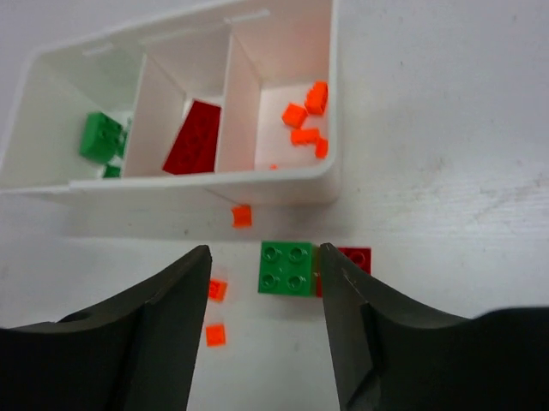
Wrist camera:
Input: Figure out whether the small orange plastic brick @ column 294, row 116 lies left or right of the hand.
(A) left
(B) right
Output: B
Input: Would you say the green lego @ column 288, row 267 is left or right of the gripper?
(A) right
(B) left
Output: A
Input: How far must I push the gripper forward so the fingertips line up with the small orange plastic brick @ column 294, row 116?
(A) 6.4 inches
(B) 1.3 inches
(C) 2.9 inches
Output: A
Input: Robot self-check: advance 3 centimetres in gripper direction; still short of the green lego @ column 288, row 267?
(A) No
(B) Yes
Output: A
